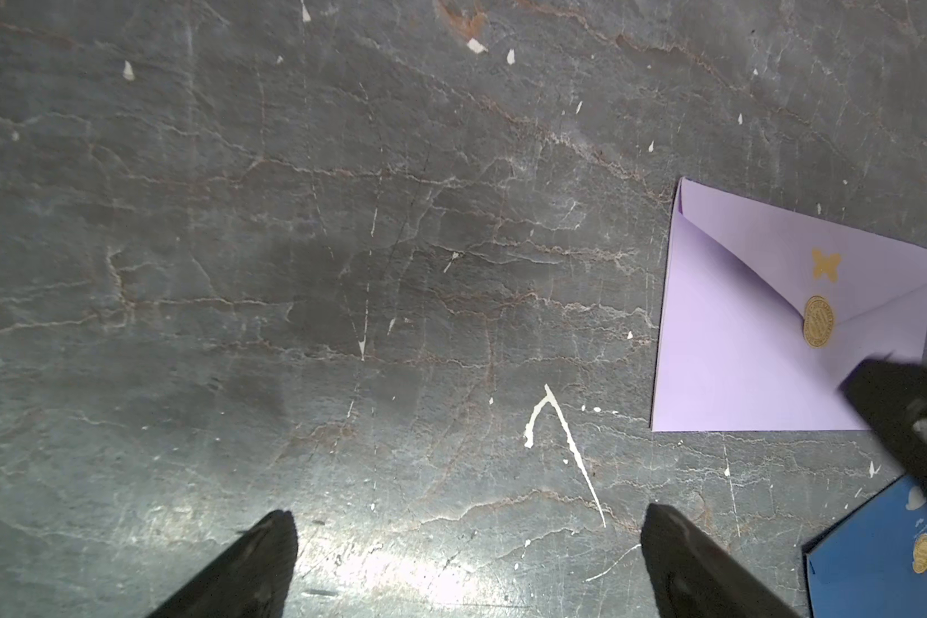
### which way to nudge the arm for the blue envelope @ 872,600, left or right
It's right for the blue envelope @ 872,600.

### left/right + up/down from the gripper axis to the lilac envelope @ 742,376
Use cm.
It's 14.0 cm right and 2.3 cm down.

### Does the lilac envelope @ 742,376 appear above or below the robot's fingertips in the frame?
The lilac envelope @ 742,376 appears above the robot's fingertips in the frame.

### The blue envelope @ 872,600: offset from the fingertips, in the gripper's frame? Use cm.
It's 25.7 cm right, 17.0 cm down and 7.7 cm forward in the gripper's frame.

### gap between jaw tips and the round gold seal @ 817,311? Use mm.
Roughly 233 mm.

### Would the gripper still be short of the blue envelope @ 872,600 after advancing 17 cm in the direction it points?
no

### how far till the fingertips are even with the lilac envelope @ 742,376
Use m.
Looks like 0.098 m.

